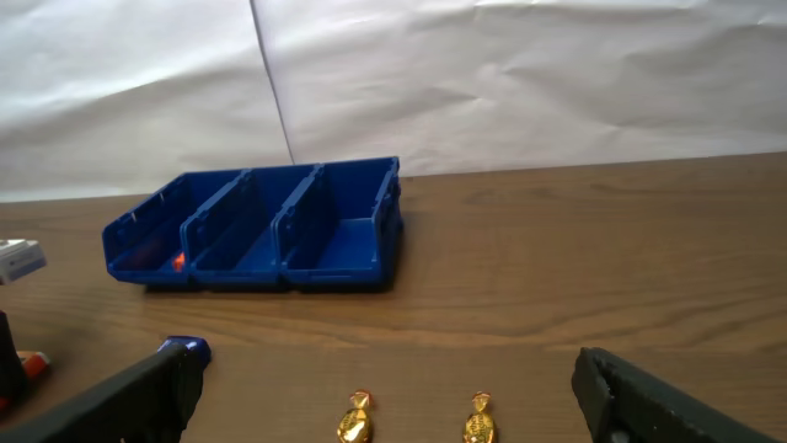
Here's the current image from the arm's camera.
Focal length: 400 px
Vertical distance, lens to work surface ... 25.2 centimetres
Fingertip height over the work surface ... 17.6 centimetres
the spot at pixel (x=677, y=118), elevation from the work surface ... 5.8 centimetres
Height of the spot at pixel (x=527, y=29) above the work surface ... 18.8 centimetres
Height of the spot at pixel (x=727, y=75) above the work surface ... 10.7 centimetres
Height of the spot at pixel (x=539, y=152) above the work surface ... 2.6 centimetres
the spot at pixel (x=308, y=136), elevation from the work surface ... 7.7 centimetres
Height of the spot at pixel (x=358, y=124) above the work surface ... 8.9 centimetres
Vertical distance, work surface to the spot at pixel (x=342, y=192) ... 4.2 centimetres
